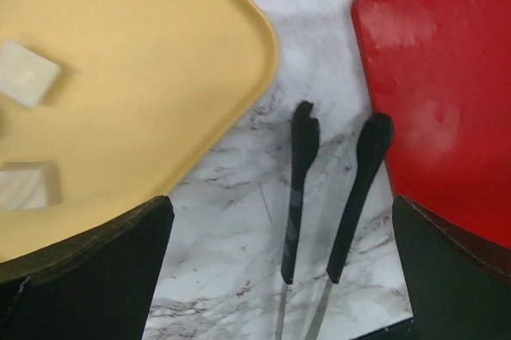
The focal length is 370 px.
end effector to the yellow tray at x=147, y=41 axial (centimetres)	11.4
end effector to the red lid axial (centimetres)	15.0
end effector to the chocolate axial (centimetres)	7.6
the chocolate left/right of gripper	left
